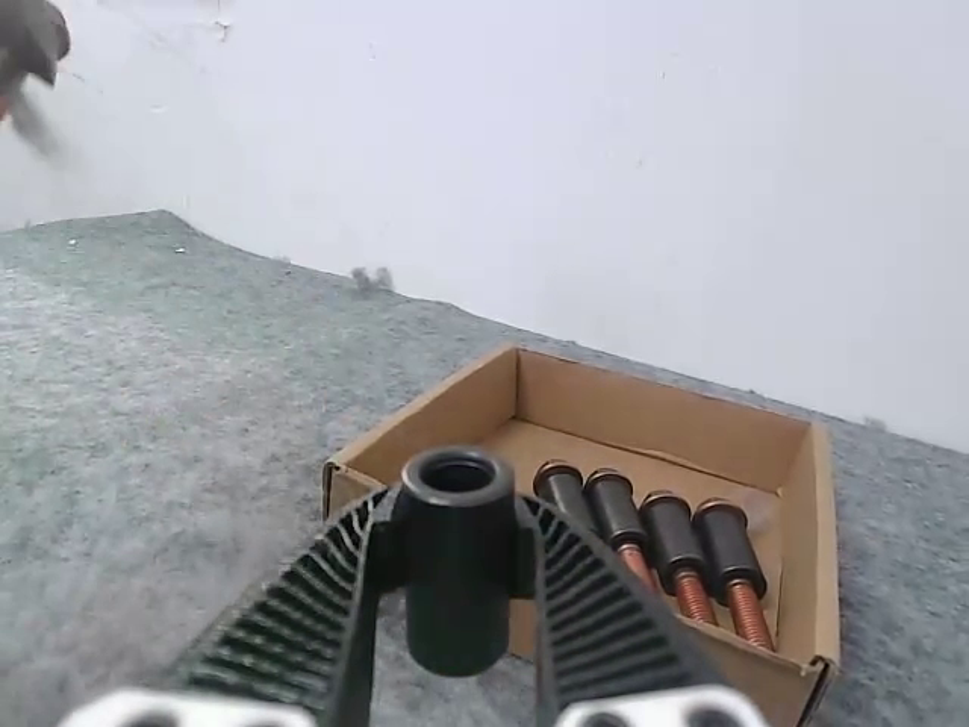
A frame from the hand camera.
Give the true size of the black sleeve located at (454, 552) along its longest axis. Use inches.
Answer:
1.5 inches.
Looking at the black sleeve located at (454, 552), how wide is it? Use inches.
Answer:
0.8 inches.
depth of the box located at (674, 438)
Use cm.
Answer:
33.4 centimetres.
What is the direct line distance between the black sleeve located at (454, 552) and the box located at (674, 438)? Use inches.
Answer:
9.6 inches.
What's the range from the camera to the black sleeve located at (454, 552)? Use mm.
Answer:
109 millimetres.
